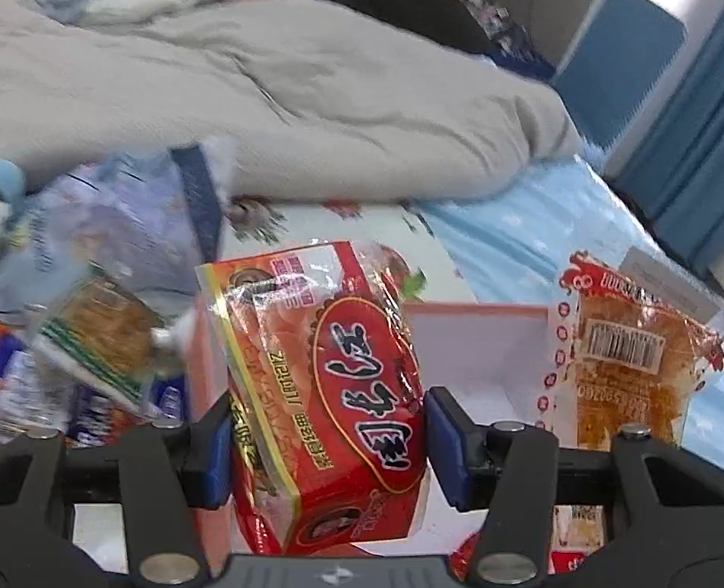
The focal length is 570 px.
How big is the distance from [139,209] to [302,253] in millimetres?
361

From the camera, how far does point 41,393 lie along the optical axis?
38.2 cm

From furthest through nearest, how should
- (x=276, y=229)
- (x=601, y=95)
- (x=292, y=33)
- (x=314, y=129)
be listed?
(x=601, y=95) > (x=292, y=33) > (x=314, y=129) > (x=276, y=229)

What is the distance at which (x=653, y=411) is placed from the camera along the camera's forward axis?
18.7cm

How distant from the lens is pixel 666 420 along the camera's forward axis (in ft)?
0.612

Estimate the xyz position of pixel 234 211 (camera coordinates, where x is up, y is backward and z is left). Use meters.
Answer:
(0.094, -0.634, 0.144)

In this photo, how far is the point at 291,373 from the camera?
0.135 metres

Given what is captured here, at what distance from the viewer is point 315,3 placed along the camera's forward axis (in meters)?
0.833

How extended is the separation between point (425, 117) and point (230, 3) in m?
0.362

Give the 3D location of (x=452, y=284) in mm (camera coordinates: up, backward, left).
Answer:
(11, -677, -108)

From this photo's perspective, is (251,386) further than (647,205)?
No

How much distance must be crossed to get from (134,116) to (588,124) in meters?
1.620

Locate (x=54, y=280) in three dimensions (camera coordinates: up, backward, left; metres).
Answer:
(0.009, -0.444, 0.265)

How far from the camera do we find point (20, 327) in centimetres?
42.2

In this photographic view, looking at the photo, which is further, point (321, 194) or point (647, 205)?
point (647, 205)

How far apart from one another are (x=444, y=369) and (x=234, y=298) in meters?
0.421

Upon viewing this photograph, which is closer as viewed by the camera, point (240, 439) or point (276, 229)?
point (240, 439)

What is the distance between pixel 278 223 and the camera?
0.645 m

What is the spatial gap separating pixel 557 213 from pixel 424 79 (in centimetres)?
31.5

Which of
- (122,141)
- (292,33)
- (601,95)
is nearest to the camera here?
(122,141)

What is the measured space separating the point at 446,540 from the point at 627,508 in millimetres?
396

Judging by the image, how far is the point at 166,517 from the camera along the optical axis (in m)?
0.071

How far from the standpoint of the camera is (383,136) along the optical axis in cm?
75.8
